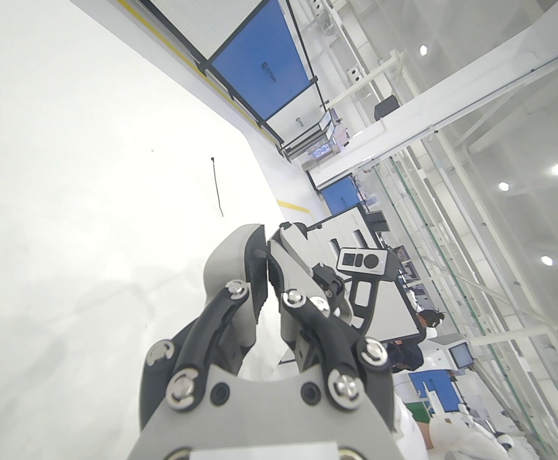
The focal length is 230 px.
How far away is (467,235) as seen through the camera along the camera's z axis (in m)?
4.33

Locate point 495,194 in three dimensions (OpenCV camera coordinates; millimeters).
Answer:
(3672, -604, 3846)

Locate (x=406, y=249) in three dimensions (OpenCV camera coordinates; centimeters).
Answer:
(272.9, 42.3, 476.0)

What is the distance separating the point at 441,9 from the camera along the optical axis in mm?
3206

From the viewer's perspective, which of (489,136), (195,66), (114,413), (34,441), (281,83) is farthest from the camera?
(489,136)

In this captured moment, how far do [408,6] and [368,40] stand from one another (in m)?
0.86

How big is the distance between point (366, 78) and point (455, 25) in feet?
4.40

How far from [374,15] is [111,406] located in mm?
6367

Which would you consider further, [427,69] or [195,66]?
[427,69]

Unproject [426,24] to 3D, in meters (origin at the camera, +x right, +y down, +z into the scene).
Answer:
(2.301, -3.220, 3.560)

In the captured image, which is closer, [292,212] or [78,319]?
[78,319]

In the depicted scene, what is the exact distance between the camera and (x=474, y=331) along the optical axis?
4.21m

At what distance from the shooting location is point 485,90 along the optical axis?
9.108 ft

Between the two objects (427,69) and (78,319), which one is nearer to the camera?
(78,319)

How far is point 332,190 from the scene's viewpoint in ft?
14.93

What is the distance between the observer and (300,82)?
271.3 cm

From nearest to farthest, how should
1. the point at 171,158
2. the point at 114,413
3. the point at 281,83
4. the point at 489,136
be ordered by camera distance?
the point at 114,413, the point at 171,158, the point at 281,83, the point at 489,136

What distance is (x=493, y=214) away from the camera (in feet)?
12.88

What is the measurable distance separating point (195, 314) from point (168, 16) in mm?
2242

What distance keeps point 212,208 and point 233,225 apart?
0.05 meters

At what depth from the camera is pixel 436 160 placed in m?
4.21

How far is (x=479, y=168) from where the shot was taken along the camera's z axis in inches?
157.66

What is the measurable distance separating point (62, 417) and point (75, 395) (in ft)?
0.04
